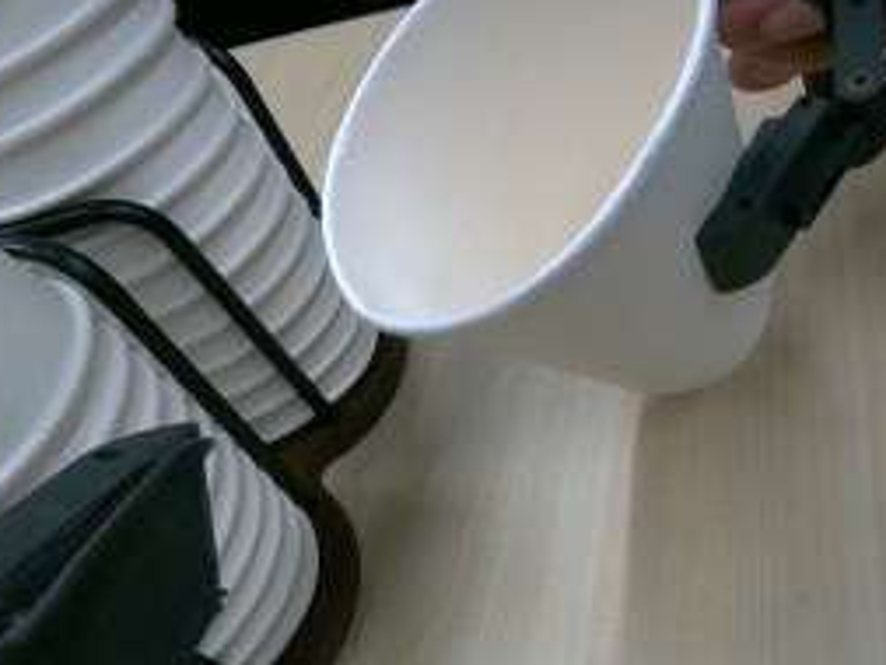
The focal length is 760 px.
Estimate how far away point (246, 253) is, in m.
0.238
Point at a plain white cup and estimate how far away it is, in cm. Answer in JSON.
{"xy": [541, 141], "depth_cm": 18.8}
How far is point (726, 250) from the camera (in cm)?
16.0
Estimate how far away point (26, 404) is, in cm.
15.8
